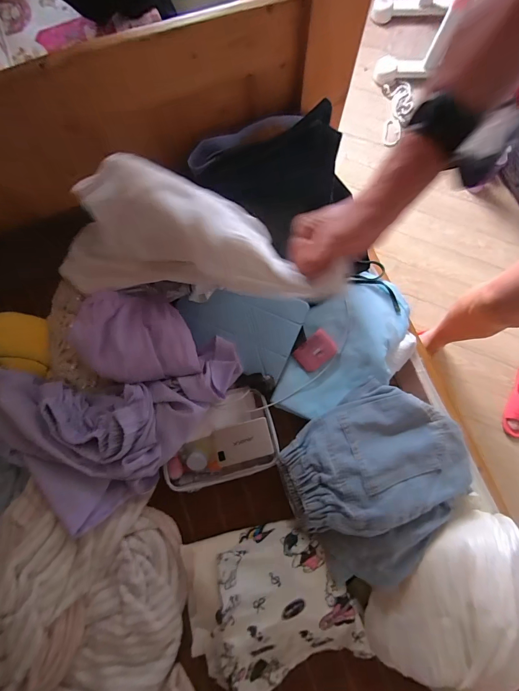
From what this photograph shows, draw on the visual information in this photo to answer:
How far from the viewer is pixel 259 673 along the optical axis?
537 mm

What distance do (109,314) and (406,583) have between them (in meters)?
0.68

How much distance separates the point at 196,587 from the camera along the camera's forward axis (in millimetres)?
578

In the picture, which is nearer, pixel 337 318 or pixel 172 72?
pixel 172 72

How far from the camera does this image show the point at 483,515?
22.71 inches

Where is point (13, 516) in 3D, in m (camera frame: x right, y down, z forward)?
(-0.432, 0.301, 0.560)

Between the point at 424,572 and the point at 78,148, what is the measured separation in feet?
3.00

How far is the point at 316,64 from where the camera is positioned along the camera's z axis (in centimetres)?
52.6

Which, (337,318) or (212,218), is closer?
(212,218)

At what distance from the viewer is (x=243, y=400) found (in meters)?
0.60

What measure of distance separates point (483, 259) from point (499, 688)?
115.1cm

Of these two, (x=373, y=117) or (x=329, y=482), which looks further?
(x=373, y=117)

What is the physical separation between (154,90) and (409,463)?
71.7 centimetres

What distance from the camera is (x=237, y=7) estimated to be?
17.24 inches

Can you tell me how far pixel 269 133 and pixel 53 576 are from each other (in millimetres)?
862

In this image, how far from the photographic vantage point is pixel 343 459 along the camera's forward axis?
536mm

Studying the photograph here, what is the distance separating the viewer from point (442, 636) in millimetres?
487

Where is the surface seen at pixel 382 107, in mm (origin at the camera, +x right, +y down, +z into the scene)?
(487, -938, 1256)

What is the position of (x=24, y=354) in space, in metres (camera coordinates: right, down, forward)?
(-0.466, 0.019, 0.632)

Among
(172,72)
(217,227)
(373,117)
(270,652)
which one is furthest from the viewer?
(373,117)

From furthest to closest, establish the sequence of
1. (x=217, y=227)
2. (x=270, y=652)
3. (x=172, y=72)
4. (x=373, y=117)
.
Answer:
(x=373, y=117) → (x=270, y=652) → (x=172, y=72) → (x=217, y=227)

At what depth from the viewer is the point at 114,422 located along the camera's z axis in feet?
1.80

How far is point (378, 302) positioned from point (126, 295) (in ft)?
1.62
